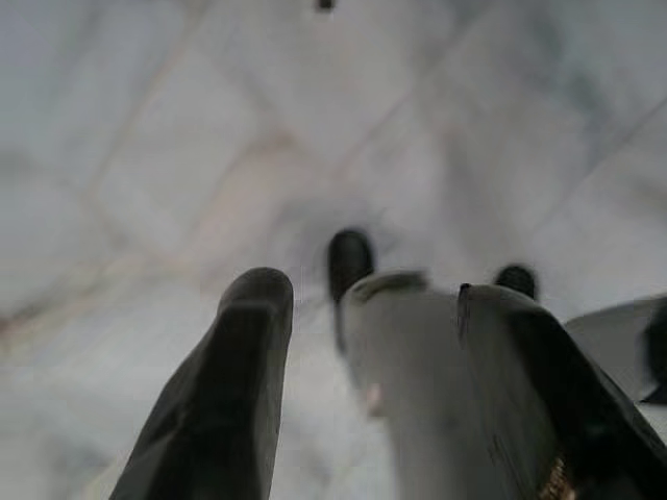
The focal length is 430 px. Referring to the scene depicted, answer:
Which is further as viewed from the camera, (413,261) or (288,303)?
(413,261)

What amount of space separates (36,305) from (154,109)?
0.33m

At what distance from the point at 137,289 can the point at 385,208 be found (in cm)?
37.8

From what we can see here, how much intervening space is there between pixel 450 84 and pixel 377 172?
0.17m

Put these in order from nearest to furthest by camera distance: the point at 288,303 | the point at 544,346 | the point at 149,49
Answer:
1. the point at 544,346
2. the point at 288,303
3. the point at 149,49

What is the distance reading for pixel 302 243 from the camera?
0.62 meters

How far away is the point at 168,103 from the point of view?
0.59m

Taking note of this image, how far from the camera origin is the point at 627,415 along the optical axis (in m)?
0.06

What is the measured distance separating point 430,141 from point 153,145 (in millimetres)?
396

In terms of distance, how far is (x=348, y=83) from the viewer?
0.60m

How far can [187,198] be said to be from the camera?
60.4cm

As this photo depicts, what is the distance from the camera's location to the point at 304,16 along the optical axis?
23.25 inches

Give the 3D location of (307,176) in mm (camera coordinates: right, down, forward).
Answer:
(-41, -105, 613)

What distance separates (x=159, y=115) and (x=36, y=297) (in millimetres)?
315

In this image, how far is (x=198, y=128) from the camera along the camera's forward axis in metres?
0.60

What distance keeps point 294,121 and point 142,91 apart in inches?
8.44

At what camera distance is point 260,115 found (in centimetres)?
60.0

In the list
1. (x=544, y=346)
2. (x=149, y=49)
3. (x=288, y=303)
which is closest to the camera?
(x=544, y=346)

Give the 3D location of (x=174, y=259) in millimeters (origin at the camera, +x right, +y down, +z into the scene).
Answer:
(-233, 15, 611)

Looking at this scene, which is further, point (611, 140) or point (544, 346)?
point (611, 140)

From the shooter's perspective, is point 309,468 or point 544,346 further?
point 309,468

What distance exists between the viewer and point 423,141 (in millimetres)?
619

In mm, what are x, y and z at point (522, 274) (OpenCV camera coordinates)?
(285, 39, 646)
